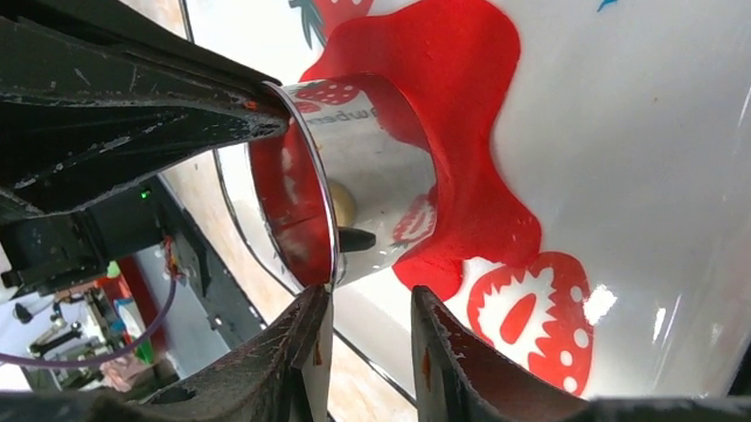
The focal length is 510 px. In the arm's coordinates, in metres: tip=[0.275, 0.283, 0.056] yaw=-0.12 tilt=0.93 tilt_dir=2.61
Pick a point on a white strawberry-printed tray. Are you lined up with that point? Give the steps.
White strawberry-printed tray: pixel (696, 69)
Going straight down, the gripper lands at: (456, 251)
Offset right in the picture ≈ 0.056 m
Offset up in the picture ≈ 0.071 m
Picture right, in the arm's axes = (cos(yaw), sin(yaw)) = (cos(-0.12), sin(-0.12)) = (0.993, -0.120)
Picture up, in the arm's axes = (-sin(yaw), cos(yaw)) = (0.120, 0.993)
Move = offset right × picture right + offset up × picture up = 0.056 × (0.993, -0.120) + 0.071 × (0.120, 0.993) = (0.064, 0.064) m
Goal = tip + move = (0.275, 0.283) + (0.064, 0.064) = (0.339, 0.347) m
Length of the move = √(0.064² + 0.064²) = 0.091 m
Lined up (within 0.02 m)? 0.091 ≥ 0.02, so no
